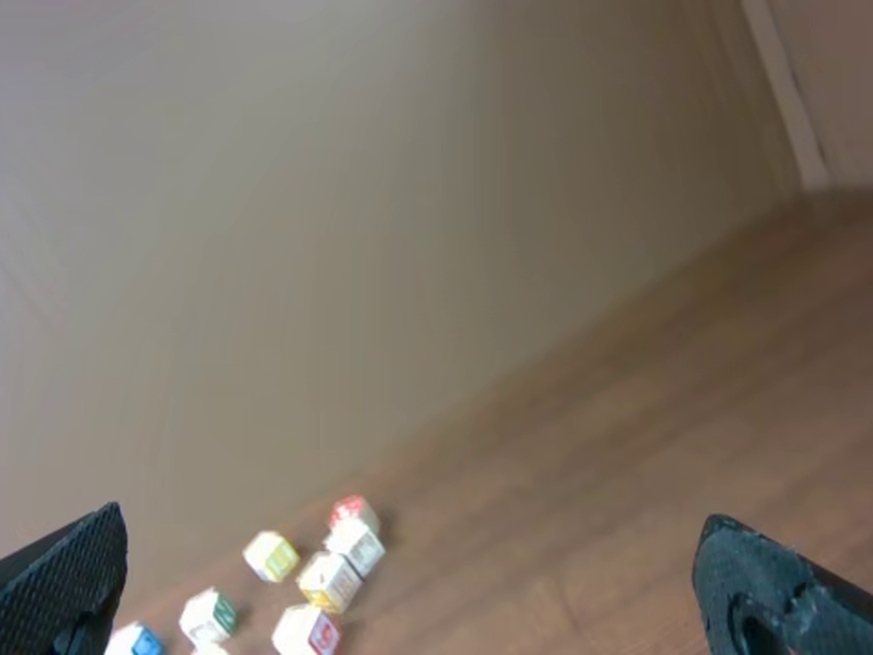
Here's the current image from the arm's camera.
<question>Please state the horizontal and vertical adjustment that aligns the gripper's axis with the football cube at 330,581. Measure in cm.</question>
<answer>It's 6.3 cm to the left and 29.1 cm down.</answer>
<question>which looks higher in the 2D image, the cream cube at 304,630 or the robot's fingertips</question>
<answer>The robot's fingertips are higher in the 2D image.</answer>
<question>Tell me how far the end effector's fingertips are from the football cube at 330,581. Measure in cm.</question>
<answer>Around 39.2 cm, I'd say.</answer>
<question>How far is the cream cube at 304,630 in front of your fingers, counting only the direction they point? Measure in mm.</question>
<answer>Looks like 212 mm.</answer>
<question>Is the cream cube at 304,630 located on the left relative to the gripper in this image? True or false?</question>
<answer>True</answer>
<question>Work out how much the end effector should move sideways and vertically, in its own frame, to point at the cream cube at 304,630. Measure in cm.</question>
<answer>To line the gripper up with the cream cube at 304,630 in its own frame, it should move 7.5 cm to the left and 29.2 cm down.</answer>
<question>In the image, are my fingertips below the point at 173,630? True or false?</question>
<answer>False.</answer>
